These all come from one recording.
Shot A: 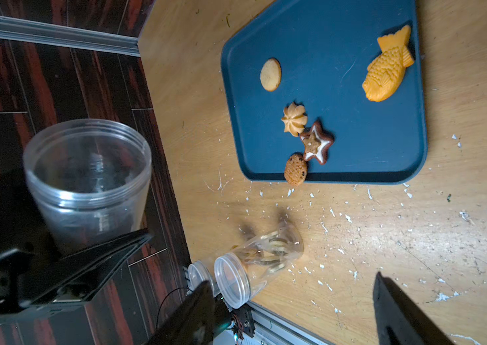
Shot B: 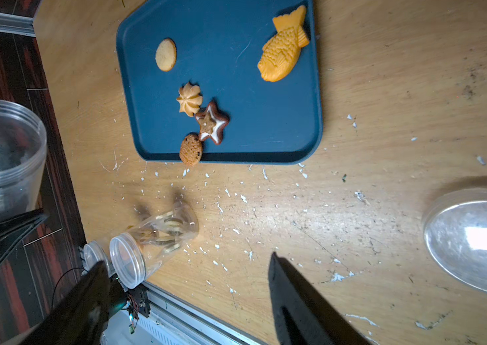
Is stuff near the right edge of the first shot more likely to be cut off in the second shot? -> No.
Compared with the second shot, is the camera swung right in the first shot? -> No.
